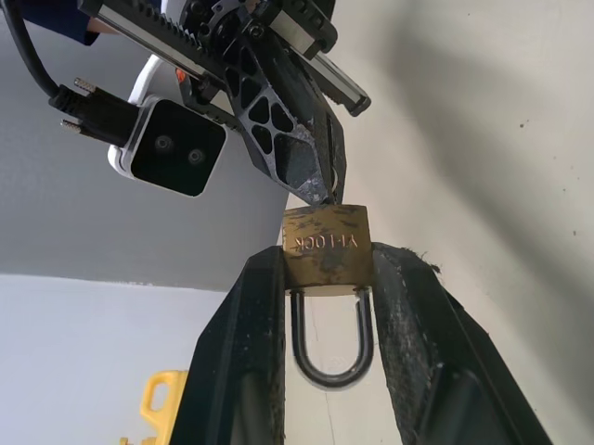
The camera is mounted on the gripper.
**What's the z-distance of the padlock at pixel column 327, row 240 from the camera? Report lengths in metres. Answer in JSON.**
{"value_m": 0.095}

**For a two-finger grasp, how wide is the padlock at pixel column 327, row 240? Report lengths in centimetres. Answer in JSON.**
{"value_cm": 2.1}

